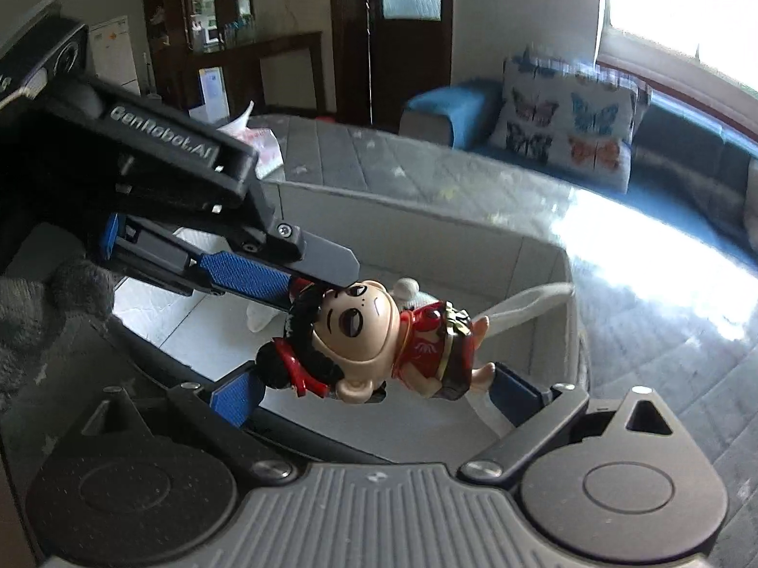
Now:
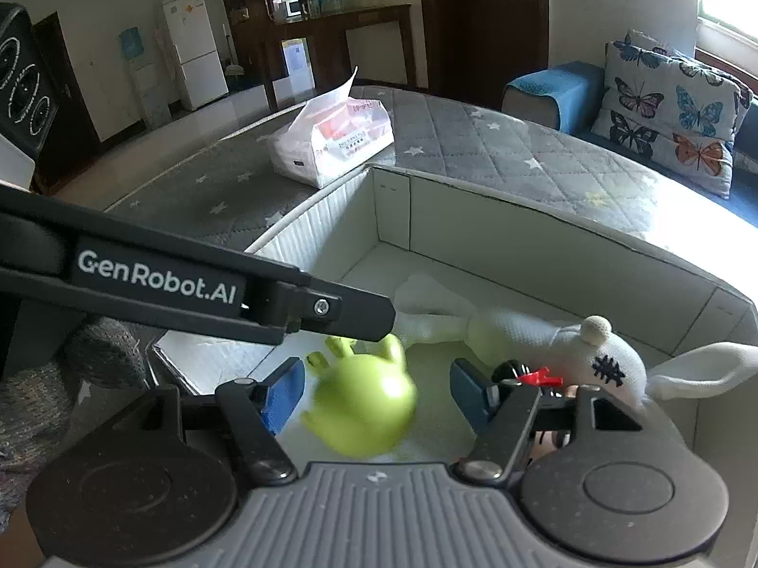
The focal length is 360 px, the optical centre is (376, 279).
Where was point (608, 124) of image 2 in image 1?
[504, 134]
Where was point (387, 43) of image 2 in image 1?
[297, 70]
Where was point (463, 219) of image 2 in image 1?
[318, 213]
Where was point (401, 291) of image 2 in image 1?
hidden
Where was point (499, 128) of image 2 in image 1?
[375, 145]
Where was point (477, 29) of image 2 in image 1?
[384, 53]
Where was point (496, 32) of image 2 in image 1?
[402, 55]
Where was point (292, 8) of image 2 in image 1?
[211, 36]
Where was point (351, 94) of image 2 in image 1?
[249, 124]
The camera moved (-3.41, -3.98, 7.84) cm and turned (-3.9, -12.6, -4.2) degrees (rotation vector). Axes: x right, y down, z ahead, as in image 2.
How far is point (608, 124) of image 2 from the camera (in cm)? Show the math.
Match in image 1: (504, 134)
Lens distortion: too large to triangulate
Depth by eye: about 106.5 cm
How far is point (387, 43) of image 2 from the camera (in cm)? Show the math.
Match in image 1: (297, 70)
Lens distortion: too large to triangulate
Depth by eye: about 213.9 cm
